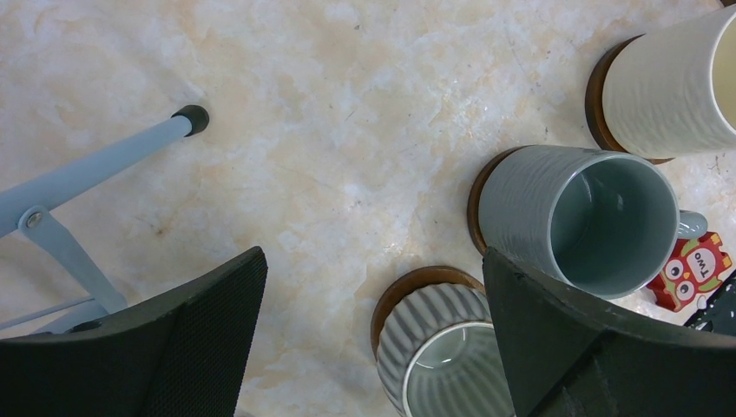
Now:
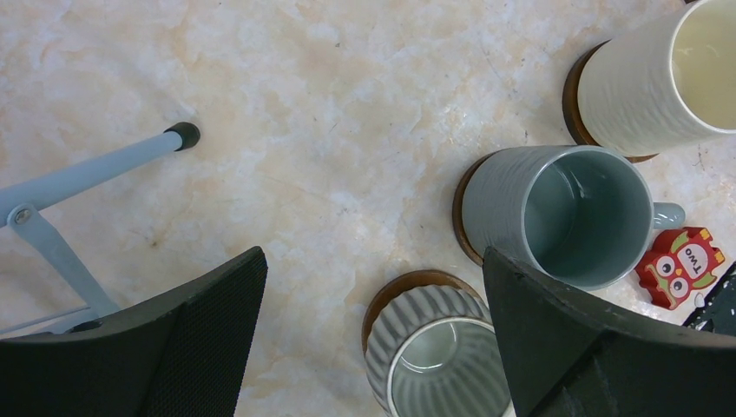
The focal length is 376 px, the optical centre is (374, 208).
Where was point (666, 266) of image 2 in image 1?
[674, 269]
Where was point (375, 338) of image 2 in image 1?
[389, 337]
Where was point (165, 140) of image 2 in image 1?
[174, 126]
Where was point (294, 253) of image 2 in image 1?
[305, 245]
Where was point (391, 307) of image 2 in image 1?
[406, 306]
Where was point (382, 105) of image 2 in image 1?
[401, 94]
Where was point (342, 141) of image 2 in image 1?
[358, 130]
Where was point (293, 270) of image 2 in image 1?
[304, 262]
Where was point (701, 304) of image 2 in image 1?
[703, 306]
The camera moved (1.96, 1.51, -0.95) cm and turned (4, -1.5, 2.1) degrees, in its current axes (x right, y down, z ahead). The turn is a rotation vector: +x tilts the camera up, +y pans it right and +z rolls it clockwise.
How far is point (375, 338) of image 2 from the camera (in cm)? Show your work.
Match in image 1: (389, 337)
Lens distortion: small
With the camera's turn undone = (389, 337) rotated by (-4, 1.5, -2.1) degrees = (405, 366)
Disparity in x = 405 - 375 = 30 px
Pixels from centre = 405 - 374 = 31 px
Depth = (focal length · move right - pixels from centre · move ahead) / disparity = (376 · 1.96 - 31 · (-0.95)) / 30 = (736.96 - (-29.45)) / 30 = 766.41 / 30 = 25.5 cm
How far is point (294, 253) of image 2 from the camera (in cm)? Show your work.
Match in image 1: (305, 245)
Lens distortion: small
With the camera's turn undone = (305, 245) rotated by (-4, 1.5, -2.1) degrees = (316, 274)
Disparity in x = 316 - 294 = 22 px
Pixels from centre = 316 - 374 = -58 px
Depth = (focal length · move right - pixels from centre · move ahead) / disparity = (376 · 1.96 - (-58) · (-0.95)) / 22 = (736.96 - 55.1) / 22 = 681.86 / 22 = 31.0 cm
